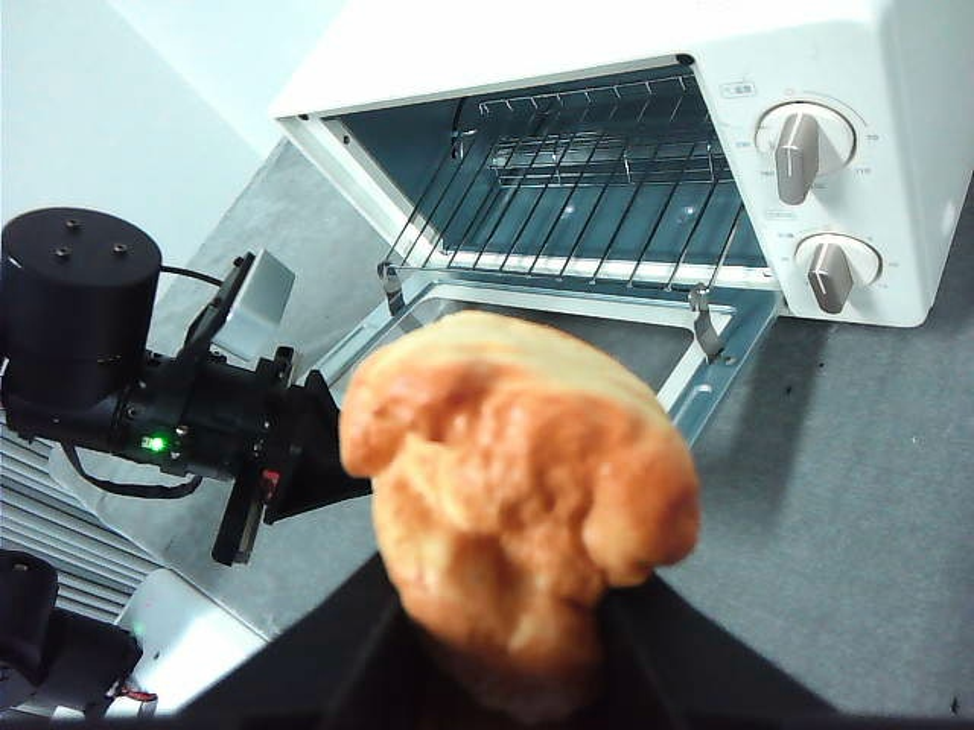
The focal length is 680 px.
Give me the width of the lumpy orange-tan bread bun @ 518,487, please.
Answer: I'd estimate 4.1cm.
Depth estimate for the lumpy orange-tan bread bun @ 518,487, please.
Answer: About 7.9cm.
